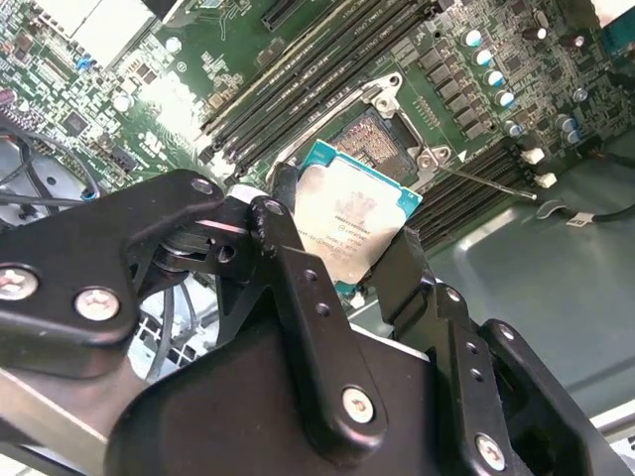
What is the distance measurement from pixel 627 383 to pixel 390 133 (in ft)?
0.546

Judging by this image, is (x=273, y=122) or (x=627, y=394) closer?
(x=627, y=394)

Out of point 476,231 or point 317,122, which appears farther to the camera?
point 476,231

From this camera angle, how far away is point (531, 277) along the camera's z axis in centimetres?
22.4

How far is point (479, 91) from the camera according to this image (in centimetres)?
23.0

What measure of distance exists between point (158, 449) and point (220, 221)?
6.4 centimetres

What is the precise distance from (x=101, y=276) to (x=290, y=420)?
0.039m

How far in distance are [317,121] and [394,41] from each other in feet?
0.201

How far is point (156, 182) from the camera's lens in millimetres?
96

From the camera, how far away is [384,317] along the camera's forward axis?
5.22 inches

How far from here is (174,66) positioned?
0.220m

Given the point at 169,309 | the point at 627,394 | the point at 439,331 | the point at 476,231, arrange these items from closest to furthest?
the point at 439,331
the point at 627,394
the point at 169,309
the point at 476,231

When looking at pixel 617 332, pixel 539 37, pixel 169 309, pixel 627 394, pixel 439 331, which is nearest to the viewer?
pixel 439 331

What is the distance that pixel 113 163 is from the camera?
0.248m

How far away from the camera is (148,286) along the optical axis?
95mm

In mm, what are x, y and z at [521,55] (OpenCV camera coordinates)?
(117, -103, 222)

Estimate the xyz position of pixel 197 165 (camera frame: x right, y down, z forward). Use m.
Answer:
(-0.075, -0.045, 0.250)

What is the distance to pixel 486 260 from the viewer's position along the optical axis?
25.6 centimetres

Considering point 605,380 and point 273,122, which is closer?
point 605,380

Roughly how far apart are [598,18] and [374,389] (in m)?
0.219

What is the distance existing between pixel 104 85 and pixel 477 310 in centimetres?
25.4

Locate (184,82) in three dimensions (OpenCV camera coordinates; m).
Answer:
(-0.076, -0.088, 0.225)

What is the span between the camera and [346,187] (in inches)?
5.42
